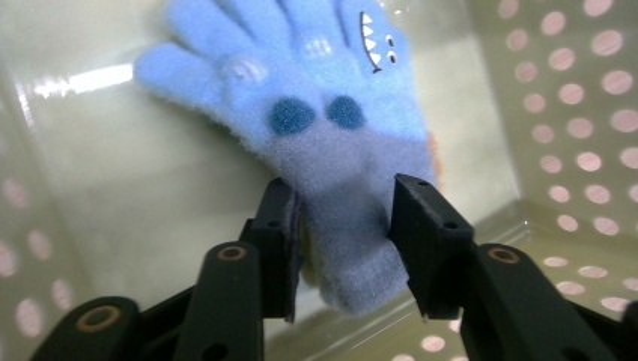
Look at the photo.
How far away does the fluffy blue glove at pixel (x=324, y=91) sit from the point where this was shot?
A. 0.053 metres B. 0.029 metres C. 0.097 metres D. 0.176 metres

C.

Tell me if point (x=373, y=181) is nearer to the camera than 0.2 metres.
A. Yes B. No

A.

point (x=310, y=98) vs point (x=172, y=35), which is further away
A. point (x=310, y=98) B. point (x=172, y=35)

B.

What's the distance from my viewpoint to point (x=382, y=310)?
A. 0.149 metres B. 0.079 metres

A.

